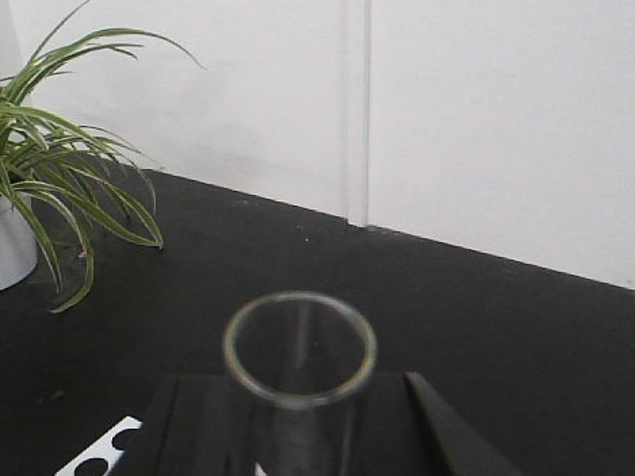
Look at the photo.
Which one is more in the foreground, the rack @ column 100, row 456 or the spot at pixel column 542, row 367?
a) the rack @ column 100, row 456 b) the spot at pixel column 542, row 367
a)
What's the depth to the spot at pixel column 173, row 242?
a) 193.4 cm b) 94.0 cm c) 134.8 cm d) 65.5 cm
b)
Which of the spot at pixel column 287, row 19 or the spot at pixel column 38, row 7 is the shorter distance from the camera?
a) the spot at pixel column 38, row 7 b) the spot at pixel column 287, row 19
b)
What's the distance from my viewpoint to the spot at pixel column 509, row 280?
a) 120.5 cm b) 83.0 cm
b)
